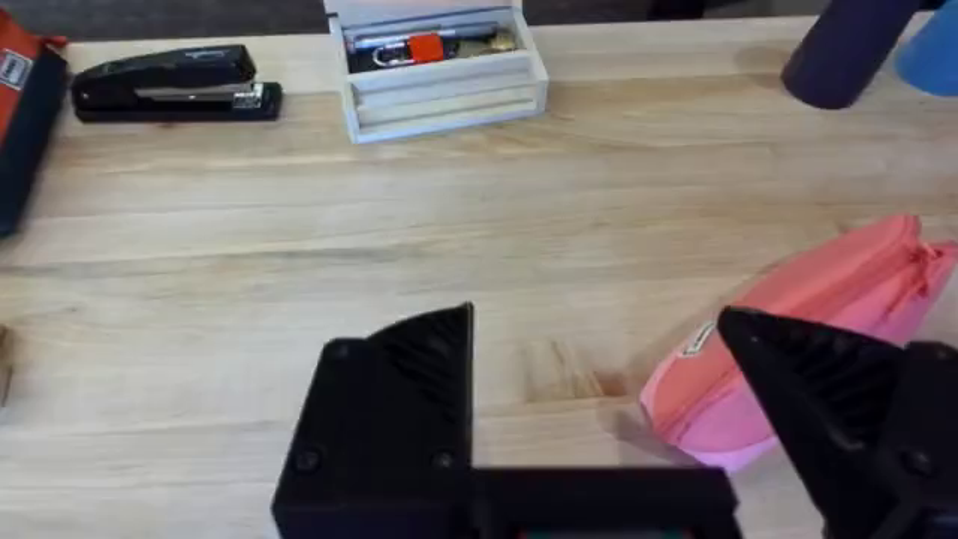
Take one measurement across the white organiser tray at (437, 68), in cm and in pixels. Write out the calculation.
Real size ≈ 17.4 cm
Edges: (348, 71), (533, 42)
Apparent size = √((533 − 348)² + (71 − 42)²) = 187 px
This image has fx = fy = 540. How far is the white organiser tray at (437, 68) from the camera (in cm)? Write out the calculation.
Distance from the camera = focal length × real size / apparent size = 540 × 17.4 / 187 = 50.2 cm
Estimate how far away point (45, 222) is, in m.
0.456
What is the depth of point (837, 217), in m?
0.465
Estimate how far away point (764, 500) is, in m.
0.356
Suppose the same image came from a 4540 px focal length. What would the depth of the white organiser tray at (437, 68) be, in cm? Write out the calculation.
Distance from the camera = focal length × real size / apparent size = 4540 × 17.4 / 187 = 422.4 cm
